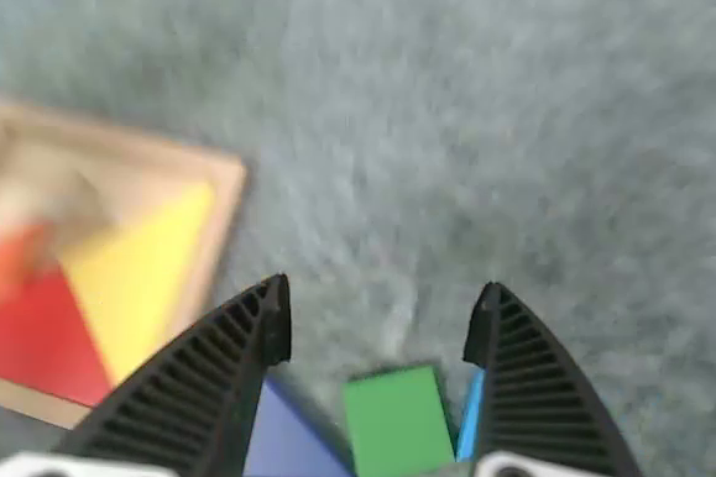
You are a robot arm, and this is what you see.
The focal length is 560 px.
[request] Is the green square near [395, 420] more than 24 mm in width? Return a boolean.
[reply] true
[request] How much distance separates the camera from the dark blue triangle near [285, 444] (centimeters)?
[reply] 22.4 cm
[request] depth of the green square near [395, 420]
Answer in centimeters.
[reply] 22.0 cm
